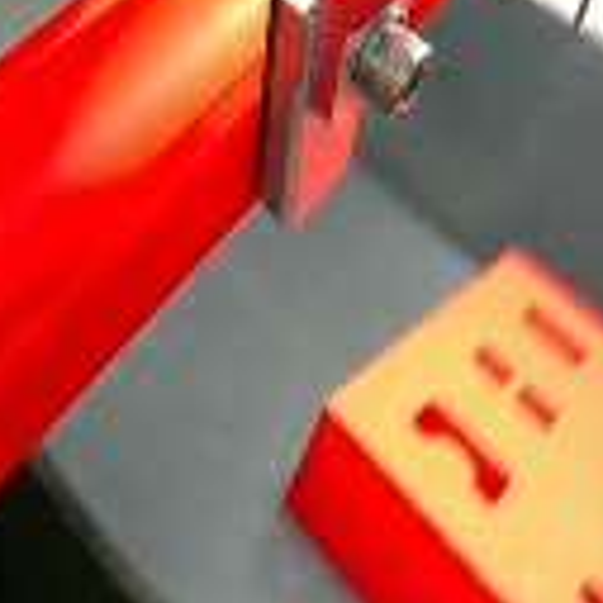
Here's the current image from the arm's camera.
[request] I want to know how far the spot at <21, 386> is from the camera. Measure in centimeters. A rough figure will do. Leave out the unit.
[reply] 10
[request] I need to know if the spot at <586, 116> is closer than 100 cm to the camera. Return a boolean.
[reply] true
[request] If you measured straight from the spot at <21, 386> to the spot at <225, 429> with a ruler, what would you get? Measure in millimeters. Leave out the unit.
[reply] 259
